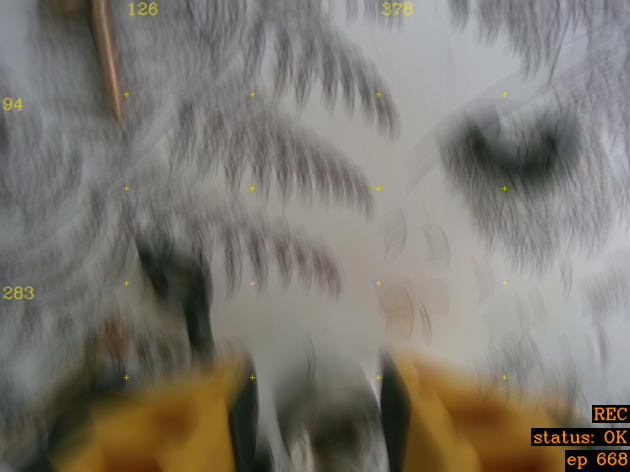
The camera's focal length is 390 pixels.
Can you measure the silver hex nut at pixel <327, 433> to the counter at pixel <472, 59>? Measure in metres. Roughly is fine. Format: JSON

{"estimate_m": 0.09}

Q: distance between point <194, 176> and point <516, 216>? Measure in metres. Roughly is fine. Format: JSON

{"estimate_m": 0.08}

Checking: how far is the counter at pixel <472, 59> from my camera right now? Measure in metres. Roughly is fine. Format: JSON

{"estimate_m": 0.08}

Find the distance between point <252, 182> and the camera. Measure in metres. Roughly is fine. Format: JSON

{"estimate_m": 0.08}

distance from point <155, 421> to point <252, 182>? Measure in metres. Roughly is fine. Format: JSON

{"estimate_m": 0.05}

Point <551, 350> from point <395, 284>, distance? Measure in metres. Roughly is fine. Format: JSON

{"estimate_m": 0.06}

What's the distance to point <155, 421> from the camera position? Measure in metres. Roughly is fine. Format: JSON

{"estimate_m": 0.07}

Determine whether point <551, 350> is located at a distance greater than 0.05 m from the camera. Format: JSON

{"estimate": true}

